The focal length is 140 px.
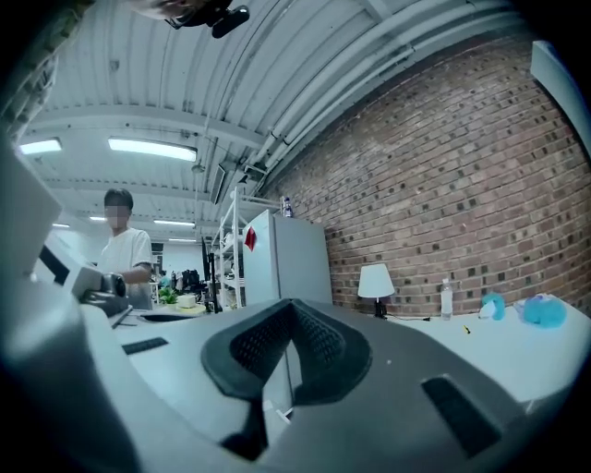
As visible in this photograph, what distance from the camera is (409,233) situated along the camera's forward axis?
2.349ft

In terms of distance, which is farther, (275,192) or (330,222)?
(275,192)

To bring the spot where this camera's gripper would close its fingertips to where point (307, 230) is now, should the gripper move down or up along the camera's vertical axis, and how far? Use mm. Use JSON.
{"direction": "up", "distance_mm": 59}

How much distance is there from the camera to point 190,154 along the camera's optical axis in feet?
4.609

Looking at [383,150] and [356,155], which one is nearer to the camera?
[383,150]

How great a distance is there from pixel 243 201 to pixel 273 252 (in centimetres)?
88.2

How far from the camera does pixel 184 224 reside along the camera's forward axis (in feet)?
12.465

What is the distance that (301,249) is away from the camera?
3.270 feet

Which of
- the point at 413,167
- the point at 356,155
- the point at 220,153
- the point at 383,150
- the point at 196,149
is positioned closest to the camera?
the point at 413,167

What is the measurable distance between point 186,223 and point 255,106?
3.949m

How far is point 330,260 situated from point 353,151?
979 mm

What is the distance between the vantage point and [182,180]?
8.077 ft

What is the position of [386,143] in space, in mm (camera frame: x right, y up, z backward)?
(711, 654, -830)

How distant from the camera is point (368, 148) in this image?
3.122 ft

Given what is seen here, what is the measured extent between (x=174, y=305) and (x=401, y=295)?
6.706 ft

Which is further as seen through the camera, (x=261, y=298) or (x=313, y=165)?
(x=313, y=165)

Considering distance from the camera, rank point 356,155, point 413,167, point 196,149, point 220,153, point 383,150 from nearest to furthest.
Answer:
point 413,167 < point 383,150 < point 356,155 < point 196,149 < point 220,153

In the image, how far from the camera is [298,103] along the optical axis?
3.379ft

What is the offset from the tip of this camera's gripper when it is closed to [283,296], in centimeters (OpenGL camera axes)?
(-4.3, -34.4, -70.6)

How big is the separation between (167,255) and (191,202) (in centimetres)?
265.1

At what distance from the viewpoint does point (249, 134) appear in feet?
5.434

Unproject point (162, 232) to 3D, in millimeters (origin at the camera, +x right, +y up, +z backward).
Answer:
(-4436, -40, -3870)

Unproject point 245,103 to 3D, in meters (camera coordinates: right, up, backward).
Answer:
(-0.547, 1.516, -1.286)

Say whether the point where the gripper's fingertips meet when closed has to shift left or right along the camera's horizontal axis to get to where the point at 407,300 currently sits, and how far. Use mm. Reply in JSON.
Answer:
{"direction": "right", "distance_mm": 730}

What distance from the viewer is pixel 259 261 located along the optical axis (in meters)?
0.944

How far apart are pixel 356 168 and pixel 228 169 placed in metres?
1.919

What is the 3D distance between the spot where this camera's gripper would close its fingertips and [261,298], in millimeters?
895
